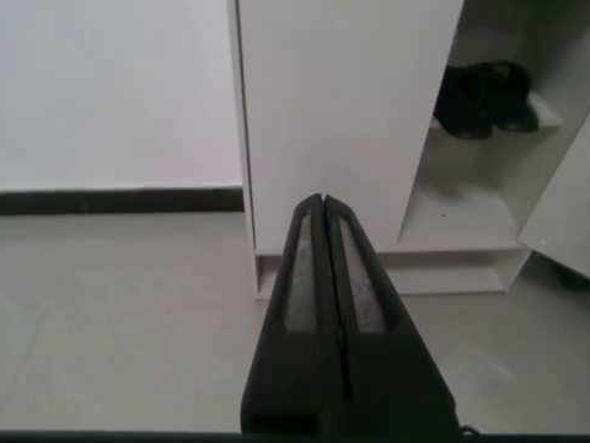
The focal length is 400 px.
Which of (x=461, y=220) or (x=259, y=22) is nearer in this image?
(x=259, y=22)

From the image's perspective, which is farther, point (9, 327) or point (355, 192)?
point (9, 327)

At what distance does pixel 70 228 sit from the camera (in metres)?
0.97

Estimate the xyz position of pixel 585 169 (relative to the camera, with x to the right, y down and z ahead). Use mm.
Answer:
(459, -83, 638)

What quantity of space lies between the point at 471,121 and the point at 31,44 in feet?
2.62

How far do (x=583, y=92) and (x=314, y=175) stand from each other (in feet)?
1.44

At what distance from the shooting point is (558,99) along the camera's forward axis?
2.251ft

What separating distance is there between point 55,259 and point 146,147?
1.087ft

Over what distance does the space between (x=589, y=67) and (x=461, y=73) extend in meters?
0.19

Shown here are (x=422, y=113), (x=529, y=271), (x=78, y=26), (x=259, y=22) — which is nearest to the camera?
(x=259, y=22)

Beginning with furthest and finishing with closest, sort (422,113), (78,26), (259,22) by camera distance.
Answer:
(78,26)
(422,113)
(259,22)

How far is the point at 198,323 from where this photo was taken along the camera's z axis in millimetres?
806

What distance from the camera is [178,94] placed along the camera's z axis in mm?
828

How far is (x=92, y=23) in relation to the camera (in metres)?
0.73

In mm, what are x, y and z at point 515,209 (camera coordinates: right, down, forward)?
(446, -24, 817)

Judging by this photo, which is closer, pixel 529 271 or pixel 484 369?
pixel 484 369

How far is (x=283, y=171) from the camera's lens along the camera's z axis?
60.7 cm

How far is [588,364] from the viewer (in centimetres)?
77.4

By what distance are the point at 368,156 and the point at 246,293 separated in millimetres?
412

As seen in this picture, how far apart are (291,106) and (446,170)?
1.751ft

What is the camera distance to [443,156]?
95.9cm

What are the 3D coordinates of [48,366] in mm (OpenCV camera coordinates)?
(-458, 268, 733)

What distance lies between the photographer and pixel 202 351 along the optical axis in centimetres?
76.3
